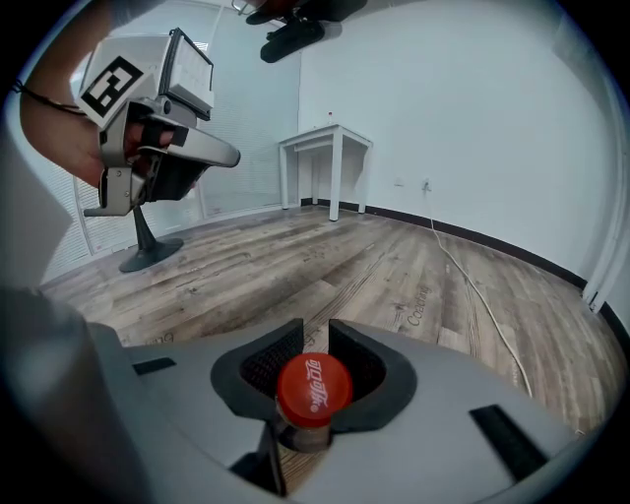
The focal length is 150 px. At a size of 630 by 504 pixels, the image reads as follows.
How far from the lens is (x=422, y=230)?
107.3 centimetres

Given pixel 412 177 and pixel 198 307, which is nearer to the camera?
pixel 198 307

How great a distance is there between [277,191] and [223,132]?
2.652ft

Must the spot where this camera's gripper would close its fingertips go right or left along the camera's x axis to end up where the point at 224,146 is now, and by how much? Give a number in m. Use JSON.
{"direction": "left", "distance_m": 0.090}

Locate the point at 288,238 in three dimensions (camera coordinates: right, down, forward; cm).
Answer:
(-15.5, -4.8, 84.1)

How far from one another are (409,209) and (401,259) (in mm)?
860

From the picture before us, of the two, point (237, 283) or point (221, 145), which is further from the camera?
point (237, 283)

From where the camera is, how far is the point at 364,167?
135.8 cm

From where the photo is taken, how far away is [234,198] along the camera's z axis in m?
1.302

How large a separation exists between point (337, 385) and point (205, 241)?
992mm

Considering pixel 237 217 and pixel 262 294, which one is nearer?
pixel 262 294

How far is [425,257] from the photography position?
0.661 metres

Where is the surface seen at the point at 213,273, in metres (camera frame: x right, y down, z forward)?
(-0.397, 0.101, 0.505)

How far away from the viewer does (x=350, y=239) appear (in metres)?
0.841

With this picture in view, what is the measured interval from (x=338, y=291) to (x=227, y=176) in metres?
1.392

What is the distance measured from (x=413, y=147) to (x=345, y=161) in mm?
734

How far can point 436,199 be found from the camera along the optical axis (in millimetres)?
1037

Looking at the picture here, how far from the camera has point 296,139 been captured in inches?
47.15

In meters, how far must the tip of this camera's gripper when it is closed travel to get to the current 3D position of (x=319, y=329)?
0.261

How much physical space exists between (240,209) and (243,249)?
880 millimetres

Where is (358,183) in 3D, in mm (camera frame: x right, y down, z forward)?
(459, -683, 1503)

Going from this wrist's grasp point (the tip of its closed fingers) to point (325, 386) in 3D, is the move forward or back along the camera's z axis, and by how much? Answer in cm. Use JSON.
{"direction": "back", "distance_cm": 4.7}

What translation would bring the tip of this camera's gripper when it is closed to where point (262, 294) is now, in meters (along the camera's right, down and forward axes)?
(-0.154, 0.090, 0.316)

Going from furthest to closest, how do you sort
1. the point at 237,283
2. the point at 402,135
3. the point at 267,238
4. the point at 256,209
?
the point at 256,209 → the point at 402,135 → the point at 267,238 → the point at 237,283

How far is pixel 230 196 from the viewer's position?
4.161ft

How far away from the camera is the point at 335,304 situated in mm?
398

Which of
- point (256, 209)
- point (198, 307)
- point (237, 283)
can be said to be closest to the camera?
point (198, 307)
